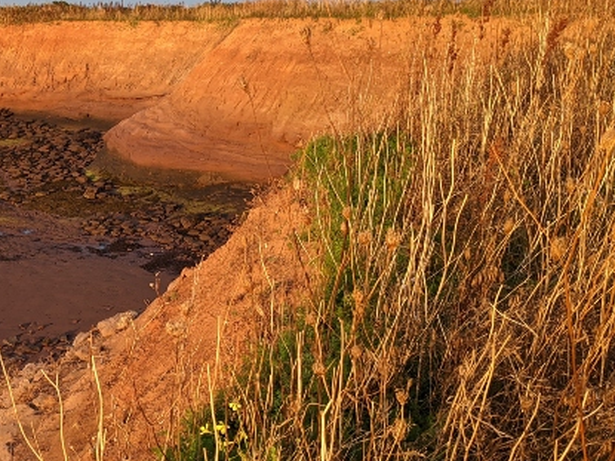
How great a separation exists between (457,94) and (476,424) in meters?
4.05

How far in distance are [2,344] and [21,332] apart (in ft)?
1.51

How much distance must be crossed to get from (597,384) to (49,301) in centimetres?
892

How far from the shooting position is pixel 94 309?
10.7 m

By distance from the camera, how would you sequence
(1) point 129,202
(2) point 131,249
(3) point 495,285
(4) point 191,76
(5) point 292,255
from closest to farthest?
(3) point 495,285 < (5) point 292,255 < (2) point 131,249 < (1) point 129,202 < (4) point 191,76

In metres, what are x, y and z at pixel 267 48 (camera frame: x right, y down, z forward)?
(-1.01, -4.57, 19.77)

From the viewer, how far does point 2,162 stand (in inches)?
806

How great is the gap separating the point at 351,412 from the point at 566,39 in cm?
360

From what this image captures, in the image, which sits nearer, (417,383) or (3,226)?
(417,383)

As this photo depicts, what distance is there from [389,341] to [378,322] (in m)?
0.24

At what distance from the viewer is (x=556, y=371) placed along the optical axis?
3.60 metres

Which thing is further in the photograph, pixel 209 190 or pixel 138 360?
pixel 209 190

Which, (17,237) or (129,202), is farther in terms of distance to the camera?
(129,202)

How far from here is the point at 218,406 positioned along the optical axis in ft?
12.4

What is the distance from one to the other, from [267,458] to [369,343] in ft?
3.45

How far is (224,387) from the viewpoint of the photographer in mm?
4012

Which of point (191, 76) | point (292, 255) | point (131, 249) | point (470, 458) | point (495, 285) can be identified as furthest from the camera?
point (191, 76)

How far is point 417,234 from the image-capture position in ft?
14.7

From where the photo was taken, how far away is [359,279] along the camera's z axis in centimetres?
437

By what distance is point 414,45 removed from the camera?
6.82 meters

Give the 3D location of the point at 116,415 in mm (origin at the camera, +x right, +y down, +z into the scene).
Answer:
(-1148, 1115, 4710)

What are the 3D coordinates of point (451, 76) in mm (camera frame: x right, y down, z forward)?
(1045, -1143, 6034)

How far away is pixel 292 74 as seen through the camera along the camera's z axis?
62.1 ft
